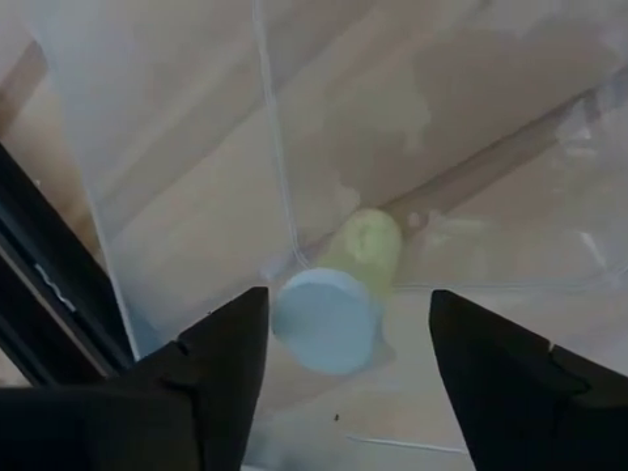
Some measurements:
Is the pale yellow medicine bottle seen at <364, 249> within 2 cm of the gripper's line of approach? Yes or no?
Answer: yes
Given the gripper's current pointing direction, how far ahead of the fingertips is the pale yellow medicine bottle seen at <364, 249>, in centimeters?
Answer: 2.6 cm
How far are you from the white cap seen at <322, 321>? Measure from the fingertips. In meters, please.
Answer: 0.010 m
